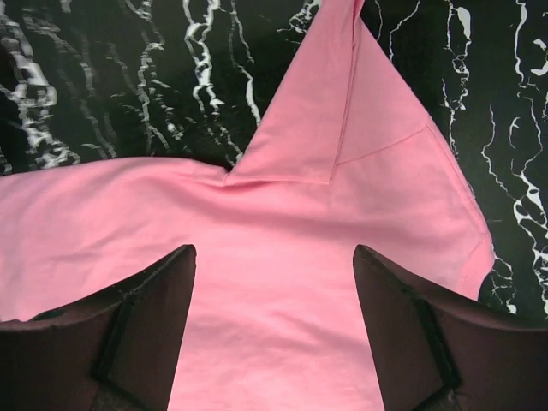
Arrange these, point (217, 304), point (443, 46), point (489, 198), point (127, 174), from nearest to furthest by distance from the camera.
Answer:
point (443, 46) < point (489, 198) < point (127, 174) < point (217, 304)

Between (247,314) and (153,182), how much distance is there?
18.8cm

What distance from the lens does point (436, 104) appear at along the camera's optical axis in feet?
0.997

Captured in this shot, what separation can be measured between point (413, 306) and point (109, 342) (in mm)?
73

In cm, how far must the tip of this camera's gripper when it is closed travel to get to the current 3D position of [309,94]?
21.5

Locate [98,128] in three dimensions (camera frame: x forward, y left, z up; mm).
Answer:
(370, 200, 90)

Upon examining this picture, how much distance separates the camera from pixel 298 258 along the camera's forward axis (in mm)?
369

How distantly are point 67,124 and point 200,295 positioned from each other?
250 millimetres

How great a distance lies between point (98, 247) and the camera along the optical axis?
412 millimetres

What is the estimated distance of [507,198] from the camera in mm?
314

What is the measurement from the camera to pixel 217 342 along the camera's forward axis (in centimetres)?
42.1

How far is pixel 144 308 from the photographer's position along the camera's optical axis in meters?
0.092

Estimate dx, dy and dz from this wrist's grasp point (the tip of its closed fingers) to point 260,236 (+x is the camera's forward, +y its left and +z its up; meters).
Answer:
(0.221, 0.017, -0.011)

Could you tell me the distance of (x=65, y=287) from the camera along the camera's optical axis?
0.441m

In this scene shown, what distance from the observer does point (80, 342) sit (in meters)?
0.063

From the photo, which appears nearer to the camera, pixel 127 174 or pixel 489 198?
pixel 489 198

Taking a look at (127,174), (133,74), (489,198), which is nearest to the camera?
(489,198)

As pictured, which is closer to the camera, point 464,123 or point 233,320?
point 464,123

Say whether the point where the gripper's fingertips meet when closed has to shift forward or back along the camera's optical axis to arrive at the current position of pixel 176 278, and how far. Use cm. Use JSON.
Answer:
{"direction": "back", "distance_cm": 2.8}

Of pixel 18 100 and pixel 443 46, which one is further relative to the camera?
pixel 18 100

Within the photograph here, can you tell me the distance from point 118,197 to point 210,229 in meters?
0.114

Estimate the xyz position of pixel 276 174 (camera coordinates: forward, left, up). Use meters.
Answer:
(0.342, 0.000, 0.035)

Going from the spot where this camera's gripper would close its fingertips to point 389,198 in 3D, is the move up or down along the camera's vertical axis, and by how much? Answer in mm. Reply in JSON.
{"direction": "up", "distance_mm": 30}

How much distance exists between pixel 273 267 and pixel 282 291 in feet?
0.102

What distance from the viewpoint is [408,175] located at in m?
0.323

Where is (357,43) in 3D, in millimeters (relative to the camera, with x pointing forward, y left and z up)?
(297, -71, 148)

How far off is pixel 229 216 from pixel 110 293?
0.278 meters
